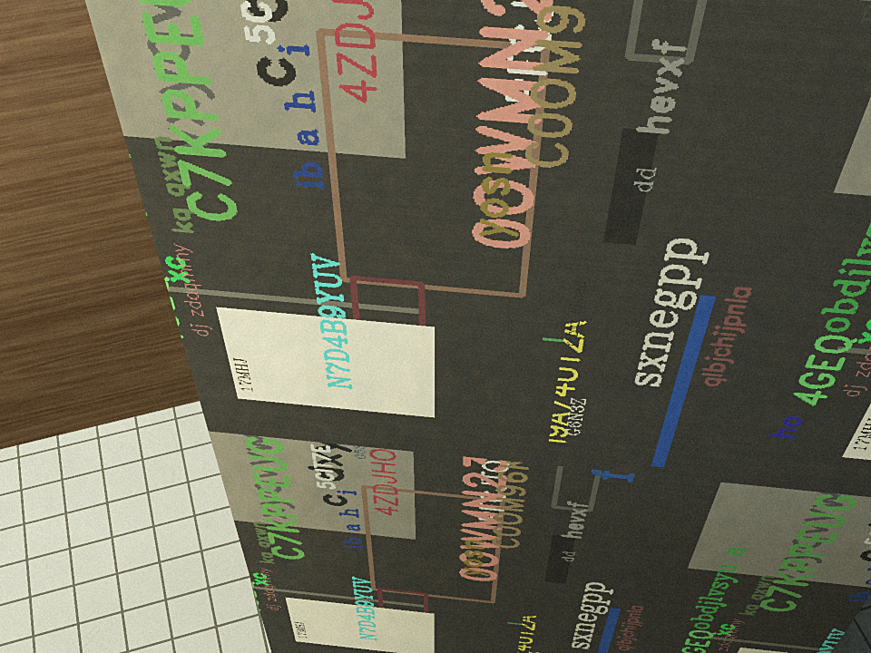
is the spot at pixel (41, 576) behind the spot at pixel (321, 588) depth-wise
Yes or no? Yes.
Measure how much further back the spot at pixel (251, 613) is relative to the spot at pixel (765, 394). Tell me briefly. 0.176 m farther.
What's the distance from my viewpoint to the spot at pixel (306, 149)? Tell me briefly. Roughly 0.222 m from the viewpoint.
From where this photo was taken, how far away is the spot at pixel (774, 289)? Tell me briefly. Around 0.238 m.
